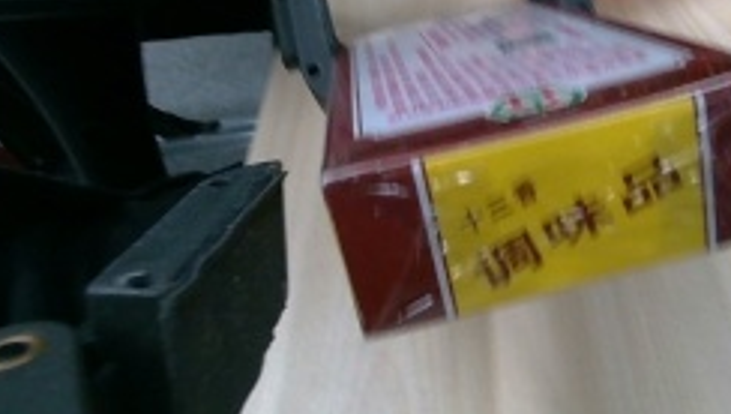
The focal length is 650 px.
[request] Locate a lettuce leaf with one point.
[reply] lettuce leaf not visible
[request] What's the depth to the point at [489, 82] (cm)?
[reply] 9.1 cm
[request] Depth of the point at [525, 334] from the viewer (cm)?
[reply] 21.3 cm
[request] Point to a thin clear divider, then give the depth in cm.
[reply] not in frame
[request] How far away from the viewer does the box @ [552, 190] sit (cm)?
[reply] 7.2 cm
